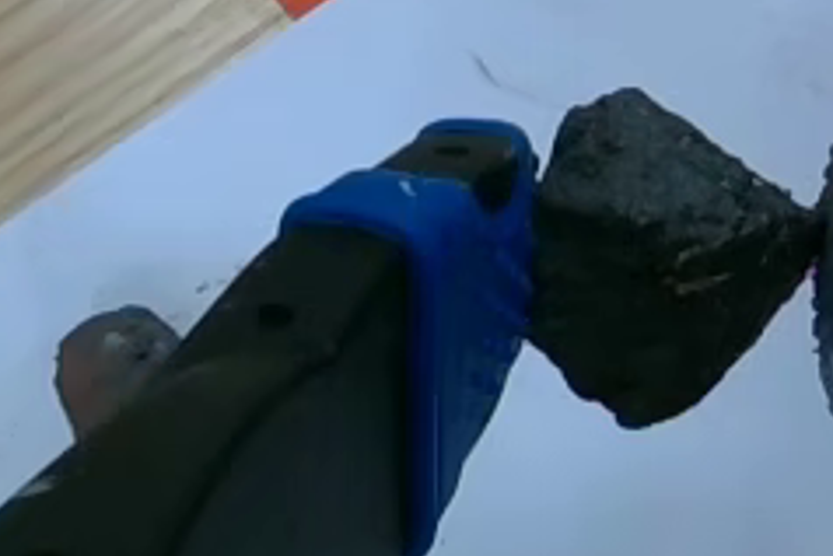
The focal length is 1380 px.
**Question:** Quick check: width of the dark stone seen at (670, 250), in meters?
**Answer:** I'd put it at 0.027 meters.

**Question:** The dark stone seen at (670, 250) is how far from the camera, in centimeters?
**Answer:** It's 13.9 centimeters away.

